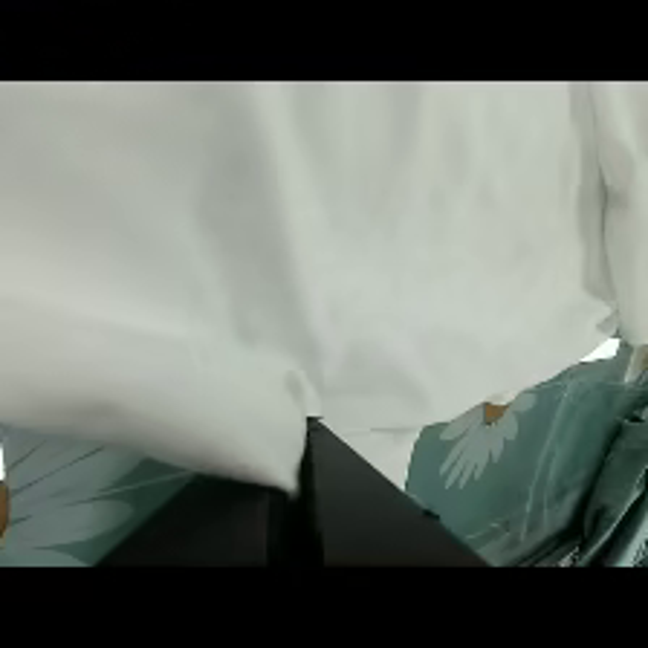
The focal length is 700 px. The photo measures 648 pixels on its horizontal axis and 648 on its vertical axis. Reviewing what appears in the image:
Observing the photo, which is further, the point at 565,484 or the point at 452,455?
the point at 565,484

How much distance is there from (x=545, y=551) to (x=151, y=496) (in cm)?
50.9

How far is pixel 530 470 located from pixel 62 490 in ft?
1.28

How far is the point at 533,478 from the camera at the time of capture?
0.51m

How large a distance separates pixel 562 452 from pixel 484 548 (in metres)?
0.10

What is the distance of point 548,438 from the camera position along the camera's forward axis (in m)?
0.50

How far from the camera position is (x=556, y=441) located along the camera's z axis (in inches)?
20.37

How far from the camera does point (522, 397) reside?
0.42 m

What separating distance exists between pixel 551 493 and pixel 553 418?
0.10 m

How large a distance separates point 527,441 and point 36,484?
1.195 feet

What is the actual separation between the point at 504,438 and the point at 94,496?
0.30 meters

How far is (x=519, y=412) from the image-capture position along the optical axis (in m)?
0.43

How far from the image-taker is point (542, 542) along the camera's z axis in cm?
60.4

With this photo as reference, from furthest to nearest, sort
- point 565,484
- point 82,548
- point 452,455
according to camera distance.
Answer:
point 565,484 > point 452,455 > point 82,548

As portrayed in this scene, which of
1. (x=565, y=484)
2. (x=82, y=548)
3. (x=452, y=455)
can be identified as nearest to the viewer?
(x=82, y=548)

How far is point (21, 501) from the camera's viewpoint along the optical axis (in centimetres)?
18.0

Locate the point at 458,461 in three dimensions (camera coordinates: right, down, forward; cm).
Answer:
(8.9, 7.2, 39.5)

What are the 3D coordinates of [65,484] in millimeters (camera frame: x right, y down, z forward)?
(-64, 41, 188)

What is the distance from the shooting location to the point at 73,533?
0.646 ft

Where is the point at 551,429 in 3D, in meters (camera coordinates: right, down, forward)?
(0.177, 0.067, 0.494)

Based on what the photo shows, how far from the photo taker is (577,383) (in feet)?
1.62

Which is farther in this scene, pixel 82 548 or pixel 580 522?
pixel 580 522
